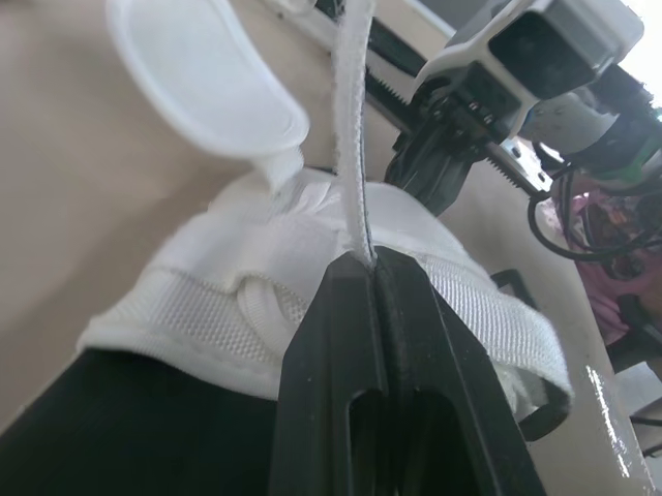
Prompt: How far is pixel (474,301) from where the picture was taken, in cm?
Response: 11.1 cm from the camera.

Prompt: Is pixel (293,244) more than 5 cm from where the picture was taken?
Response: Yes

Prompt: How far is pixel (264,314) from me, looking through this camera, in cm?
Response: 9.9 cm, roughly.

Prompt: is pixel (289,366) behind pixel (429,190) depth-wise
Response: No

